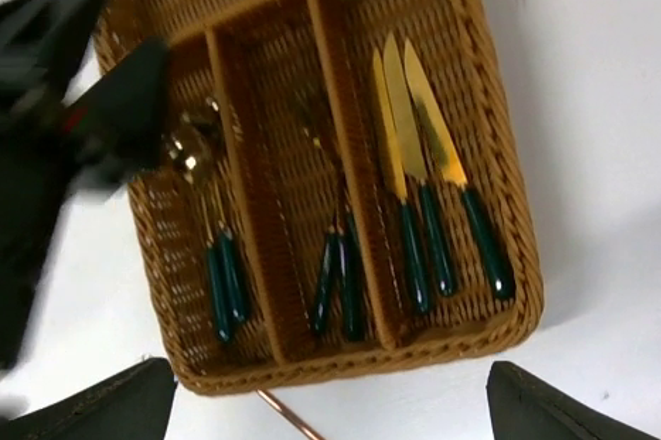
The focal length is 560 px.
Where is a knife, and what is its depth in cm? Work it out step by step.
Pixel: (496, 261)
Opposite edges: (405, 53), (510, 298)
Span in pixels = √((510 - 405)² + (298 - 53)²) = 267 px
Physical span ≈ 18.9 cm
Depth = focal length × physical span / span in pixels = 560 × 18.9 / 267 = 39.6 cm
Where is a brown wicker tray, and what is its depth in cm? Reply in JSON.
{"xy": [228, 20], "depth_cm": 39.7}
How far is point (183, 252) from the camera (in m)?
0.473
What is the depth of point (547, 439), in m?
0.105
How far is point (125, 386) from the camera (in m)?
0.121
